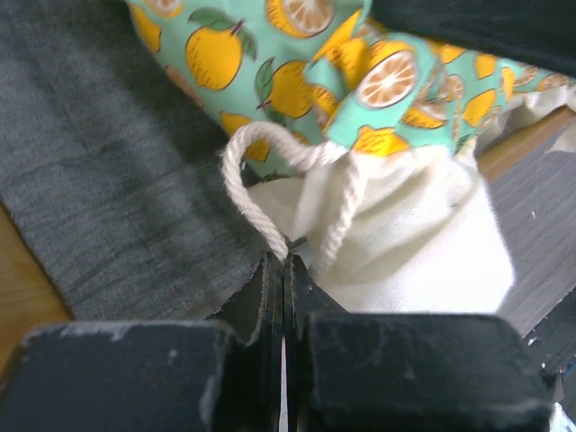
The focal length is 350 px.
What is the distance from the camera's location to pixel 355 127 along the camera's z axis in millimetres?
106

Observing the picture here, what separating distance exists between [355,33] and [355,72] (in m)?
0.013

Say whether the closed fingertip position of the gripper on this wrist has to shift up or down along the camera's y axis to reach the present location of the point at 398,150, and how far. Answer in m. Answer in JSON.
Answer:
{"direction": "up", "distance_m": 0.039}

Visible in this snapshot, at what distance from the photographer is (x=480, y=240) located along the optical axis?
0.115m

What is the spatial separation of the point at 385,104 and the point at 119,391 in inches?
3.88

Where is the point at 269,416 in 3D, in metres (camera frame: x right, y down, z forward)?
(-0.004, 0.042, 0.074)

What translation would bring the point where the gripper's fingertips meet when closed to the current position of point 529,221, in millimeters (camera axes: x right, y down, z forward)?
(273, -14, 243)

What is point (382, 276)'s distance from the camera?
0.373 ft

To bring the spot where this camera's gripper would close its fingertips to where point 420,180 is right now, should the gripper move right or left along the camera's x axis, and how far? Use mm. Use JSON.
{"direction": "right", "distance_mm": 45}

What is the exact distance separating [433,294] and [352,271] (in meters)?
0.027

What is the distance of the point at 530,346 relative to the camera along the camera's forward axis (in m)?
0.368

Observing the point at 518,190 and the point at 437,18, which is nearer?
the point at 437,18

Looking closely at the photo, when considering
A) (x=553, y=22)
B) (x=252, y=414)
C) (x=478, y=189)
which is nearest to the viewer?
(x=252, y=414)

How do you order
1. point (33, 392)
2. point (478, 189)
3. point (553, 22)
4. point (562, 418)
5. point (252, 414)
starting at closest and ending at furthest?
1. point (33, 392)
2. point (252, 414)
3. point (553, 22)
4. point (478, 189)
5. point (562, 418)

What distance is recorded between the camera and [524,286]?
1.241ft

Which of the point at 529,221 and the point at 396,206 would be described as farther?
the point at 529,221

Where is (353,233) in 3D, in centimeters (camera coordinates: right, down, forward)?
(2.1, 0.5, 11.8)

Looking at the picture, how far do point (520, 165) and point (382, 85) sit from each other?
38.0 cm

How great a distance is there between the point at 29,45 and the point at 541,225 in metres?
0.492

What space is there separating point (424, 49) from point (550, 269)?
0.397 meters

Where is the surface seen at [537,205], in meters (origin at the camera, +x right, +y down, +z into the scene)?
(0.284, -0.014, 0.398)

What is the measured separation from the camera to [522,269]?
380 mm

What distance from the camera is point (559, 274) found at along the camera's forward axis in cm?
39.4

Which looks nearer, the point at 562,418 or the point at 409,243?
the point at 409,243

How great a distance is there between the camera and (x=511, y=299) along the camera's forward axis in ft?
1.218

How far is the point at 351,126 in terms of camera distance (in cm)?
10.5

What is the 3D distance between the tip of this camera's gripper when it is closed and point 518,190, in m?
0.362
